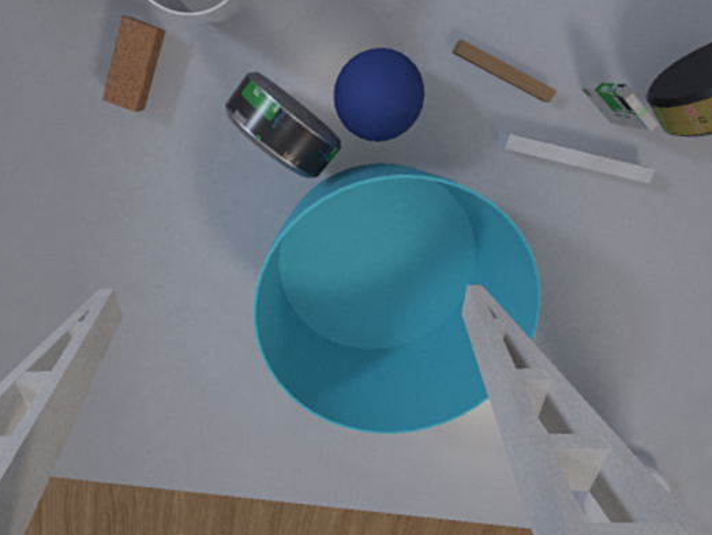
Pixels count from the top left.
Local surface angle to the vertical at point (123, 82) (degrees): 90
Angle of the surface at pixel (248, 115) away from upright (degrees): 55
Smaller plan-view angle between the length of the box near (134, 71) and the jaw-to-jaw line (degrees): 68
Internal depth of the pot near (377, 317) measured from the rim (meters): 0.097
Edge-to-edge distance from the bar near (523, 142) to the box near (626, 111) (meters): 0.027
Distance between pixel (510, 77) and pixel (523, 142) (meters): 0.052
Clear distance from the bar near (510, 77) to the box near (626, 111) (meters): 0.024
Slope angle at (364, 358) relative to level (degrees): 82
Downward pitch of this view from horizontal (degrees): 66
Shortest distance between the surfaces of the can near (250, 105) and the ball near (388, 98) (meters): 0.009
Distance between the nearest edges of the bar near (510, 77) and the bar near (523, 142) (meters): 0.030
